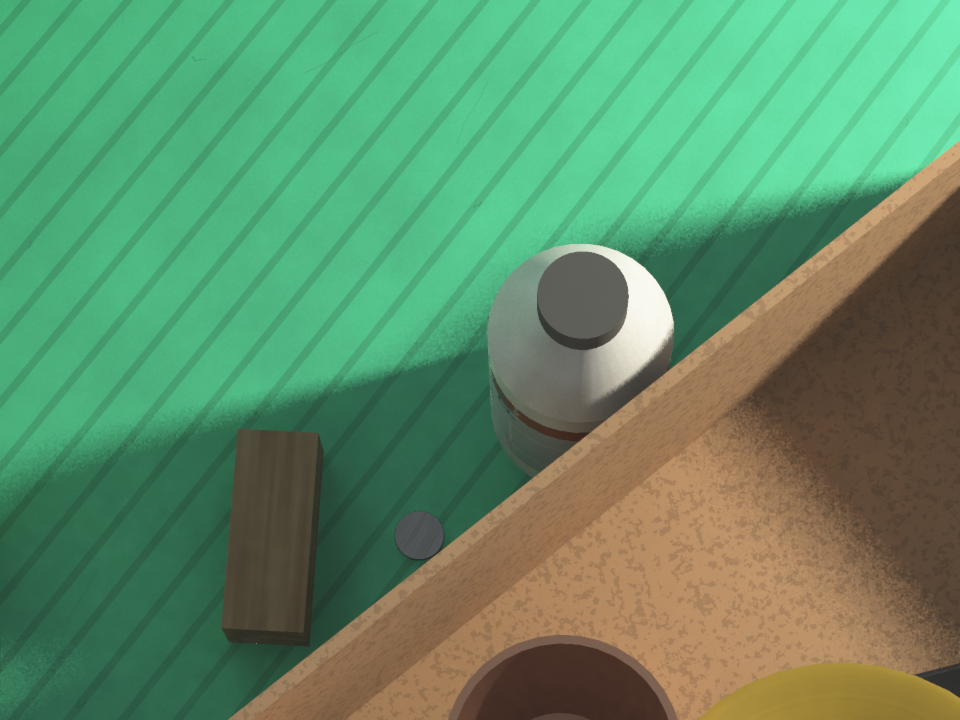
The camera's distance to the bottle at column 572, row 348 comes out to 93.3 centimeters.
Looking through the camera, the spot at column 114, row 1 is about 110.9 centimeters away.
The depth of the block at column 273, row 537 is 102.0 centimeters.
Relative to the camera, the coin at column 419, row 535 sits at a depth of 104.5 centimeters.
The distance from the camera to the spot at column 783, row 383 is 105.8 centimeters.
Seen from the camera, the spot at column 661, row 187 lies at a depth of 108.3 centimeters.
